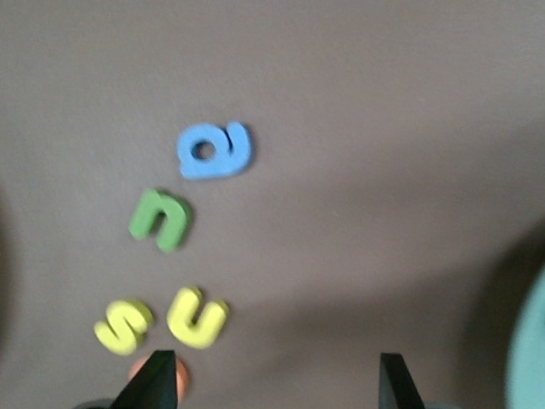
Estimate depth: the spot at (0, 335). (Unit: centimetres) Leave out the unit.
23.8
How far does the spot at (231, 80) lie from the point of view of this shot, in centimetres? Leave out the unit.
21.4
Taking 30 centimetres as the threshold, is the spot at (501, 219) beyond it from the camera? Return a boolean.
false
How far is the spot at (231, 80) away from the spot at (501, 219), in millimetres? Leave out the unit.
142
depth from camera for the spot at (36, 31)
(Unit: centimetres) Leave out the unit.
22.5
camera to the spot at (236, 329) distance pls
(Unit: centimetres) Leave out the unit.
22.2
